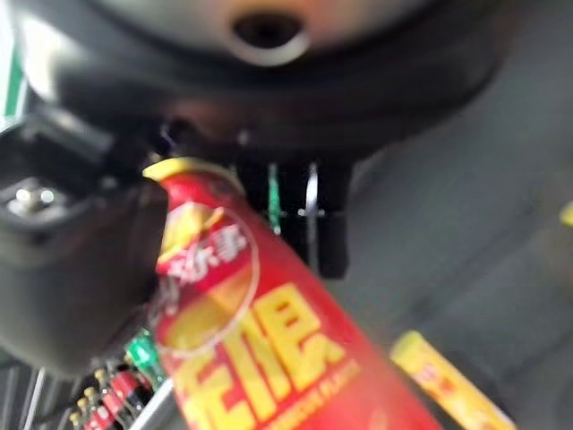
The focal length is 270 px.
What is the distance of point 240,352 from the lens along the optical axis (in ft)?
0.205

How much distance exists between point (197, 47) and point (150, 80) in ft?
0.033

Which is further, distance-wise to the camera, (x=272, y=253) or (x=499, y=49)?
(x=272, y=253)

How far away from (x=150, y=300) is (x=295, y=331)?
0.133 ft

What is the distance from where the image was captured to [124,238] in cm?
5.7

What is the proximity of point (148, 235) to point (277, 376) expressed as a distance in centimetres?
4.4

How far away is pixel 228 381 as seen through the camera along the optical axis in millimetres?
61

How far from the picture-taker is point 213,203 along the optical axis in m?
0.077

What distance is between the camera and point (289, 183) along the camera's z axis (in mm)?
104

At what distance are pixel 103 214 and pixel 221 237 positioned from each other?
0.028 m

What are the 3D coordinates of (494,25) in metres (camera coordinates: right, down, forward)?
(0.034, -0.032, 0.044)

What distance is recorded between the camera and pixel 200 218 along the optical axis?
7.5 cm

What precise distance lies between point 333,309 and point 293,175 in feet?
0.168

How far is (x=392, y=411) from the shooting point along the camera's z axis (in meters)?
0.063

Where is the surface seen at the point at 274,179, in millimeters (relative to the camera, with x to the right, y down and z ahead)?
(-4, -17, 103)

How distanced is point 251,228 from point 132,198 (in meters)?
0.031

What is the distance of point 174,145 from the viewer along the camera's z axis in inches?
2.58

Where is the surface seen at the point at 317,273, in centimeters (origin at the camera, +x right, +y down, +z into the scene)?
(1.4, 2.2, 11.9)

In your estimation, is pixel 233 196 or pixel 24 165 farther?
pixel 233 196

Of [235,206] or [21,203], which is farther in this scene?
[235,206]

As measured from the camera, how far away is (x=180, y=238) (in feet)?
0.241
